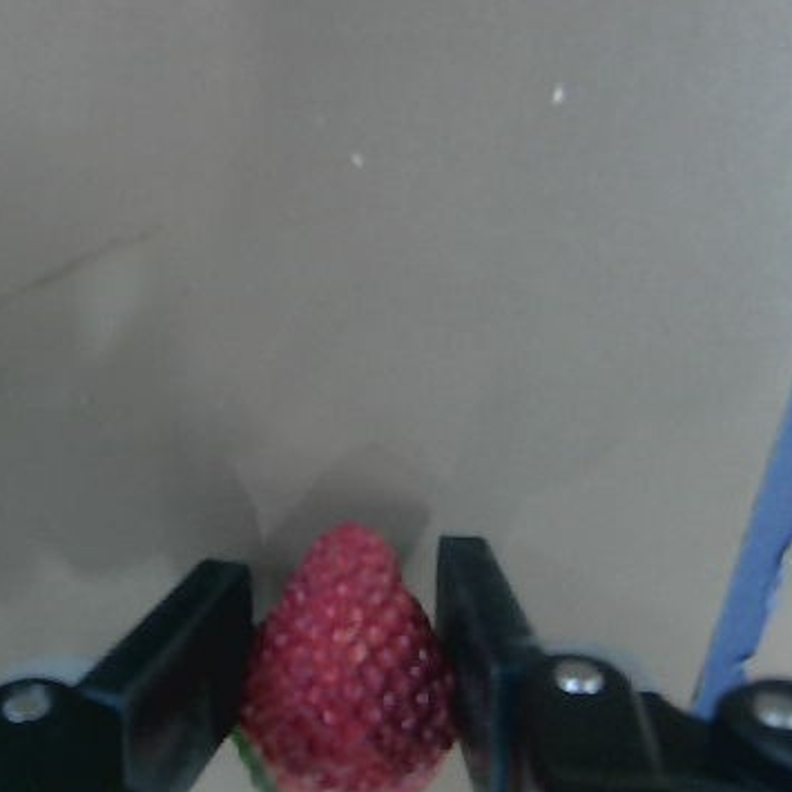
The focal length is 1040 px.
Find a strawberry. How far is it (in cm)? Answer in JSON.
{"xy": [346, 708], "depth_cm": 13.1}
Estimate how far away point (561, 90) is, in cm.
12.2
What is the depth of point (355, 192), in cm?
12.3
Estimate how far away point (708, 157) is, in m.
0.131
